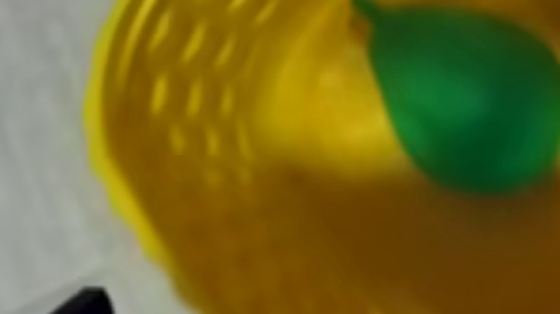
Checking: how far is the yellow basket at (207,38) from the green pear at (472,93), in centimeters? Around 9.7 cm
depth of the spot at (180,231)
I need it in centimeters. Around 21.9 cm
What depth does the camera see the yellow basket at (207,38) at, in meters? Around 0.263 m
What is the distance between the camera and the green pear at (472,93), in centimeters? Around 25.8 cm
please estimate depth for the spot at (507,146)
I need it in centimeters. Around 26.2 cm
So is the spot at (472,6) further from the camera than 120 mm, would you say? Yes
